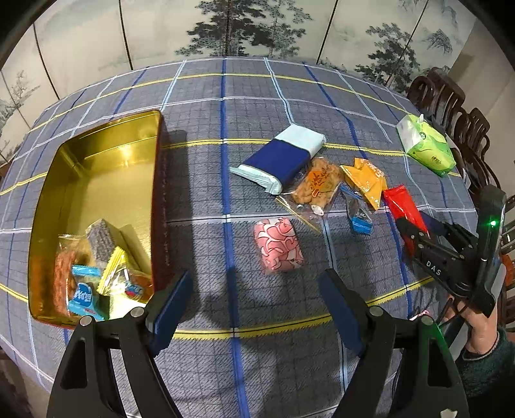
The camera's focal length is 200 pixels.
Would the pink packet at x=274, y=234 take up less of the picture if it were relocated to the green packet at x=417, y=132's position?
yes
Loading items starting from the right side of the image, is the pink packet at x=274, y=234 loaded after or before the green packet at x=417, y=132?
after
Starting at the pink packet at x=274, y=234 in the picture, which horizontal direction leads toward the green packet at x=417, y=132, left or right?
right
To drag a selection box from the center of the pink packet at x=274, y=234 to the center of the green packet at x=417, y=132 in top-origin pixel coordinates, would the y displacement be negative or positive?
negative
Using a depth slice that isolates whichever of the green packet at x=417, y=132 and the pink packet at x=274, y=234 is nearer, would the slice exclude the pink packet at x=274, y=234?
no
